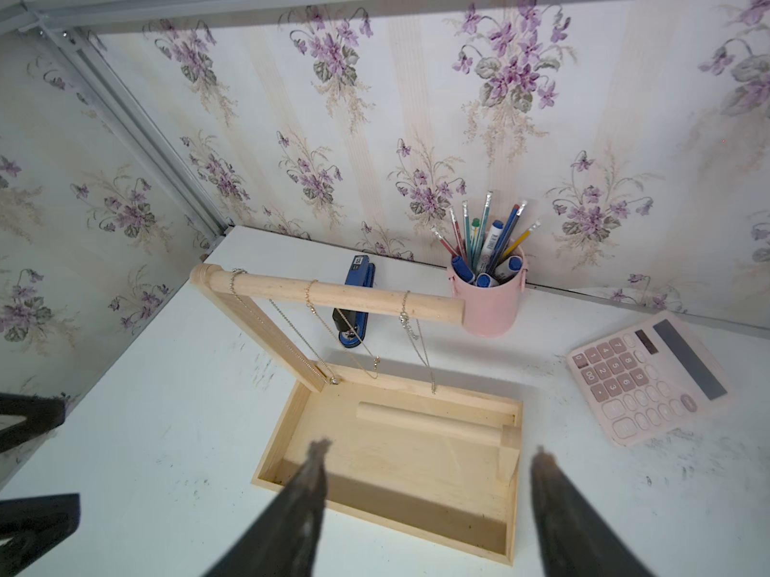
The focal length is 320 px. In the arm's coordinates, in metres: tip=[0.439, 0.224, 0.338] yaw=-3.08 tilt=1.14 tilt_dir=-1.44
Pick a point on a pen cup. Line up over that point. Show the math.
Pen cup: pixel (487, 304)
Spot straight below the gripper: (466, 537)
Error right in the picture ~ 0.047 m
Error up in the picture ~ 0.226 m
Picture right, in the arm's axes = (cos(yaw), sin(yaw)) = (cos(-3.08), sin(-3.08)) = (-0.998, -0.062)
Picture up, in the arm's axes = (-sin(yaw), cos(yaw)) = (0.062, -0.998)
Move = error right * picture right + error up * picture up = 0.047 * (-0.998, -0.062) + 0.226 * (0.062, -0.998) = (-0.033, -0.228) m
New position = tip + move = (0.439, 0.224) + (-0.033, -0.228) = (0.406, -0.004) m
Distance to move = sqrt((-0.033)**2 + (-0.228)**2) = 0.230 m
Lined up before moving (within 0.02 m)? 0.230 >= 0.02, so no
